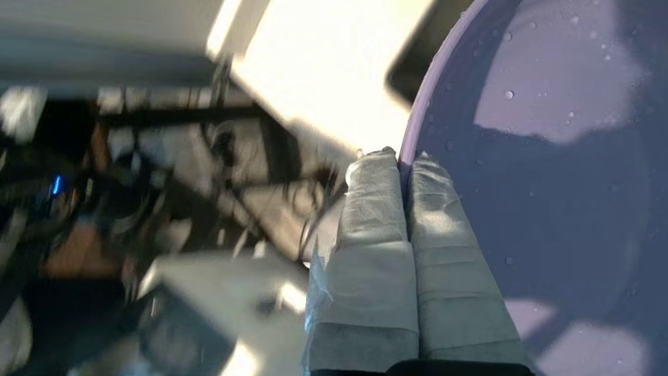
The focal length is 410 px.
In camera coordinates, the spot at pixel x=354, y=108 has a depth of 415 millimeters.
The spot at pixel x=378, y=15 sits 386 millimeters from the camera.
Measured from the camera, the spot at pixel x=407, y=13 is 372 millimeters away.
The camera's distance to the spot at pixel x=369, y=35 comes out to 394 millimeters.
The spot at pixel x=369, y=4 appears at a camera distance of 388 millimeters.
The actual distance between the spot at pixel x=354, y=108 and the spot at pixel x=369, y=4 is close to 100 millimeters.
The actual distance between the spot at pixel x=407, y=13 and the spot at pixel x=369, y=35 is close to 42 millimeters.
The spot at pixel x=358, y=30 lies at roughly 399 millimeters from the camera.
